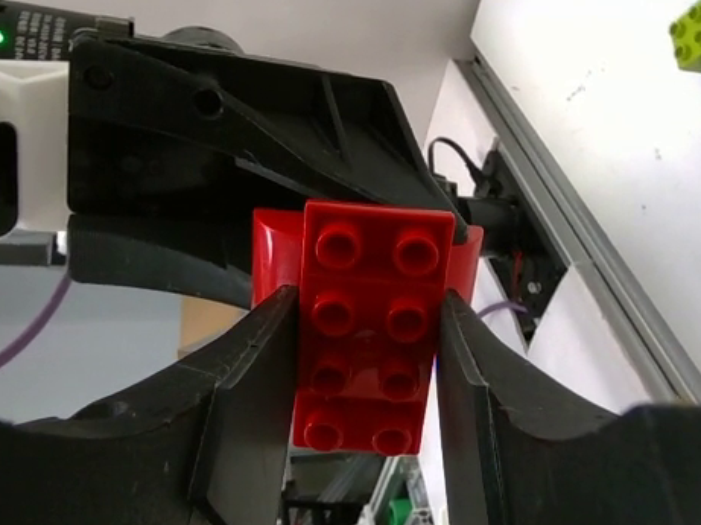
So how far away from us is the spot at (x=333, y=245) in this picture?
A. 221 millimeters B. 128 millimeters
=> B.
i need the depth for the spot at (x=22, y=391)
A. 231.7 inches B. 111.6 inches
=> B.
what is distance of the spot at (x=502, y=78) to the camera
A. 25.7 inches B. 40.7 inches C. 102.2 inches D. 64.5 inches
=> A.
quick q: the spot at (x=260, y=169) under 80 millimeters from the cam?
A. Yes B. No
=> B.
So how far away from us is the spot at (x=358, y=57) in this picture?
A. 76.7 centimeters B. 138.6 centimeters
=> A.
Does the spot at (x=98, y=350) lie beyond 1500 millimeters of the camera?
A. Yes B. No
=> A.
